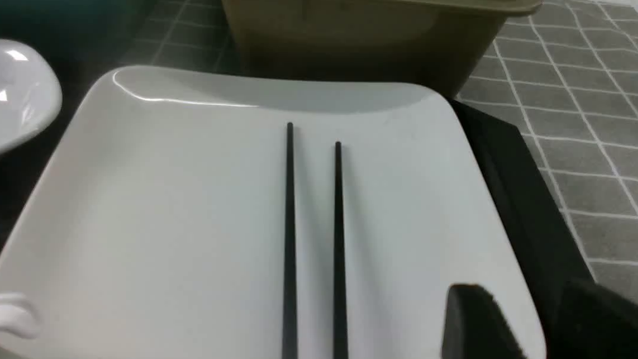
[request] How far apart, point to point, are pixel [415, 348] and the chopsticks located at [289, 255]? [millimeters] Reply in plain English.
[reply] The direct distance between pixel [415, 348] and the chopsticks located at [289, 255] works out to 76mm.
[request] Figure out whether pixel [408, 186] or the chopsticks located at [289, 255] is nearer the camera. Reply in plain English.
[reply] Of pixel [408, 186] and the chopsticks located at [289, 255], the one nearer the lens is the chopsticks located at [289, 255].
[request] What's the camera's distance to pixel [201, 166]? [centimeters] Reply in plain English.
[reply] The camera sees pixel [201, 166] at a depth of 31.7cm.
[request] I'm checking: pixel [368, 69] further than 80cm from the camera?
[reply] No.
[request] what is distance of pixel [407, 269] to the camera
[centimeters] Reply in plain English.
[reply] Seen from the camera, pixel [407, 269] lies at a depth of 26.9cm.
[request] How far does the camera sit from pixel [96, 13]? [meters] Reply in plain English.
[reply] Pixel [96, 13] appears at a camera distance of 0.364m.
